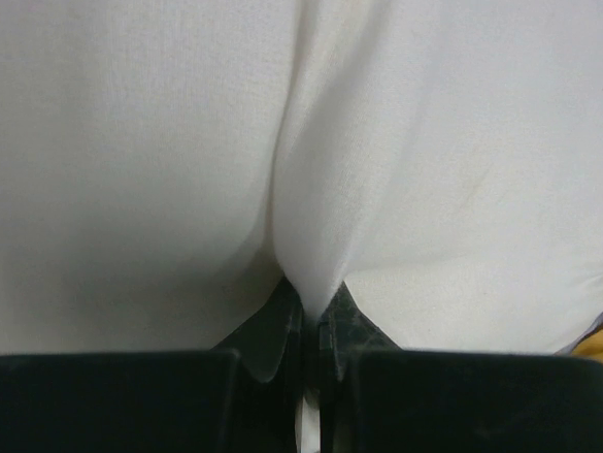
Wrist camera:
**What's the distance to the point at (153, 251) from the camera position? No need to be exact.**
That's 5 inches.

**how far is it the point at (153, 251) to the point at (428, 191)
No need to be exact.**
~4 inches

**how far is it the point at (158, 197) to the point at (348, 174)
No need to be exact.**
My estimate is 2 inches.

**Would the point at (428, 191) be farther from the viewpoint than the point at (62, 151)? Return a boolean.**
true

